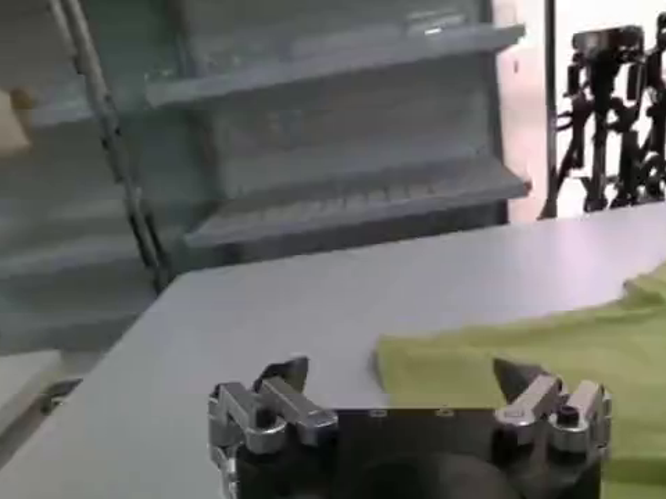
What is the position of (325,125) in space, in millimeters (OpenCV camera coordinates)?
(-21, -387, 1442)

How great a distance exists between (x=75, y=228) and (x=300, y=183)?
0.708m

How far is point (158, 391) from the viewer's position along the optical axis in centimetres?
47.9

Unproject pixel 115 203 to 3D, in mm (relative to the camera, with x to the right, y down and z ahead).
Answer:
(-715, -153, 1585)

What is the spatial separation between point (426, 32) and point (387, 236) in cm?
63.3

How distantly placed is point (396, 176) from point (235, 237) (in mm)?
510

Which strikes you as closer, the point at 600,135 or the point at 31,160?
the point at 600,135

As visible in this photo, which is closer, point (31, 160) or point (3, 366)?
point (3, 366)

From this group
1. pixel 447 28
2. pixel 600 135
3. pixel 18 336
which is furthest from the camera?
pixel 18 336

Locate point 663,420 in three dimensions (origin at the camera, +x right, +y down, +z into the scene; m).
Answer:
(0.238, 0.124, 0.306)

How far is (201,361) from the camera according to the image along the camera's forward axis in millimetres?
516

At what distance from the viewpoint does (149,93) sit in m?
1.124

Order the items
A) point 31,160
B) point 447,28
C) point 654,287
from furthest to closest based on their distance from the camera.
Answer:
point 31,160
point 447,28
point 654,287

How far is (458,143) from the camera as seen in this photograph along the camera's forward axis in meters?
1.427

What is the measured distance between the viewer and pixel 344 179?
145.2 centimetres

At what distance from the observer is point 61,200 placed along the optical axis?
1602 mm

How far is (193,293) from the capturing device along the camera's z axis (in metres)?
0.702

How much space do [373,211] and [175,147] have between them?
57.0 cm

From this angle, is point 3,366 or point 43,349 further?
point 43,349

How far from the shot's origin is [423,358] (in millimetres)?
433

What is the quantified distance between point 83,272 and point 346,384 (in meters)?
1.496

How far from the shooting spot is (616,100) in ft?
3.793

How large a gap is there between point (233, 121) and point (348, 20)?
18.21 inches
